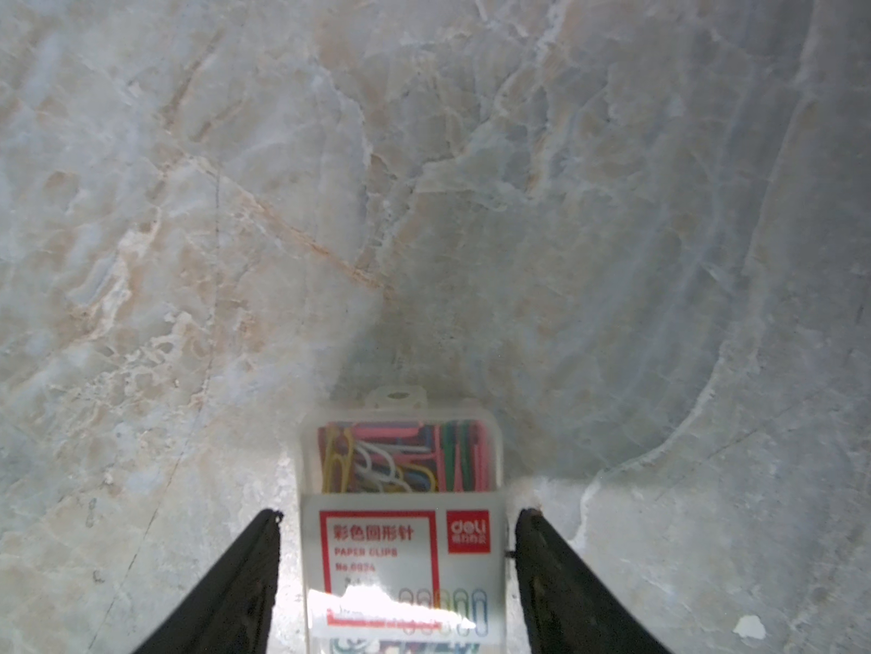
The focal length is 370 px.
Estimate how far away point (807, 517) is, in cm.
10.6
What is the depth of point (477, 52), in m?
0.104
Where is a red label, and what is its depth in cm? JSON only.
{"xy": [467, 523], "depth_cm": 8.8}
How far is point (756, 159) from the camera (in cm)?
10.0
